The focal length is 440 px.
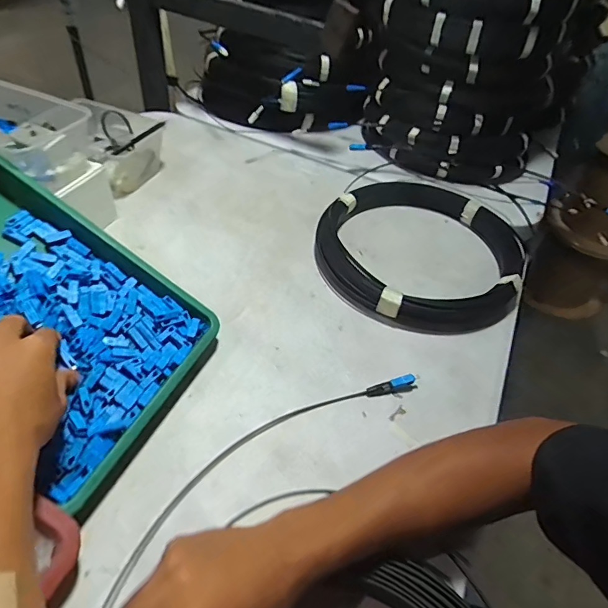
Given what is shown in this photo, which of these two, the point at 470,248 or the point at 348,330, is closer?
the point at 348,330

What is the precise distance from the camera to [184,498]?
1.285 ft

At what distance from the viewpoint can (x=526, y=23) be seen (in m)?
0.606

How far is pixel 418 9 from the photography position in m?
0.643

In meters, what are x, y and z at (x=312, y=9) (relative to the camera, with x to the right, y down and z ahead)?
(0.013, -0.467, 0.702)

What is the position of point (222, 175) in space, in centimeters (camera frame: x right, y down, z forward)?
(-13.7, -21.4, 73.8)

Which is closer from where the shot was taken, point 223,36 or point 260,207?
point 260,207

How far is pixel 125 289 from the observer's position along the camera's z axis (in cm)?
48.1

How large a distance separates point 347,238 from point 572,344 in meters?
1.200

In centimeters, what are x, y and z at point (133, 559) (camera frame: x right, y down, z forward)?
(-13.7, 20.5, 35.6)

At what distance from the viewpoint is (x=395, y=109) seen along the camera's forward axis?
2.463 feet

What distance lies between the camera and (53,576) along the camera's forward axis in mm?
318

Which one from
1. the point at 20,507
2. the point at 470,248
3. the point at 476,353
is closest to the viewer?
the point at 20,507

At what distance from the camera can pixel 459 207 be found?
69.2 cm

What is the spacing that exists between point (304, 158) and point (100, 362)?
526mm

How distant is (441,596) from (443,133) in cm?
65.5

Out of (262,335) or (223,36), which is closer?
(262,335)

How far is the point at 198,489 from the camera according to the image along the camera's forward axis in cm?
39.8

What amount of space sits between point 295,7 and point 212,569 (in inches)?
30.02

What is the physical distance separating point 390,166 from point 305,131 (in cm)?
17.3

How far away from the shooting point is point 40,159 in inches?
20.29

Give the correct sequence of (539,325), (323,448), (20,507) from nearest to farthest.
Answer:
(20,507)
(323,448)
(539,325)

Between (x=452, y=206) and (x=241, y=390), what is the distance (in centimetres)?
44.8
